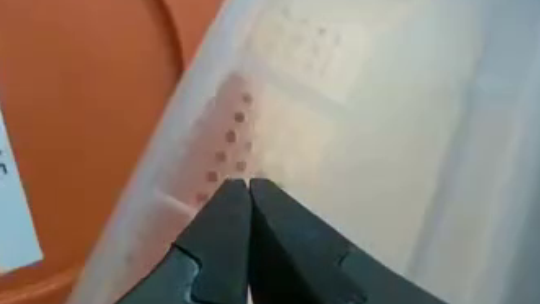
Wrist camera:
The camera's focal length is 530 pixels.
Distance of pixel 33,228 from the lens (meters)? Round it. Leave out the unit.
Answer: 0.14
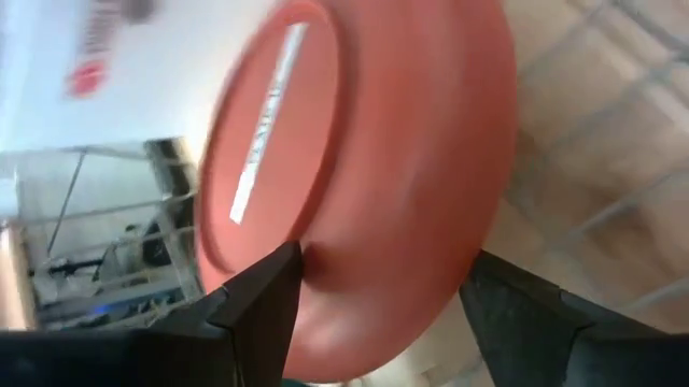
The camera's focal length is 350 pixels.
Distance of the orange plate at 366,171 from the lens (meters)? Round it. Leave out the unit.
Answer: 0.10
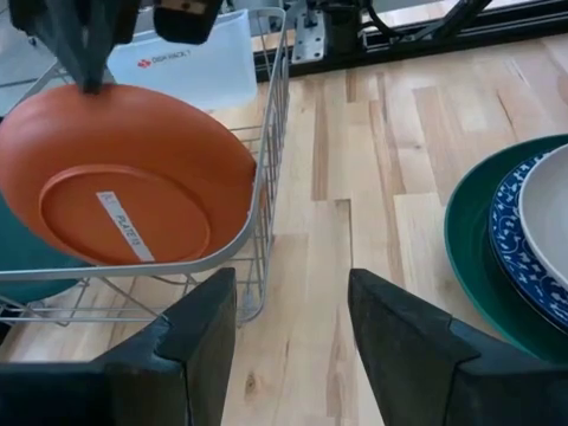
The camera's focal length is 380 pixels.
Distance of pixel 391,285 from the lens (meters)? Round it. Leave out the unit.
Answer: 0.09
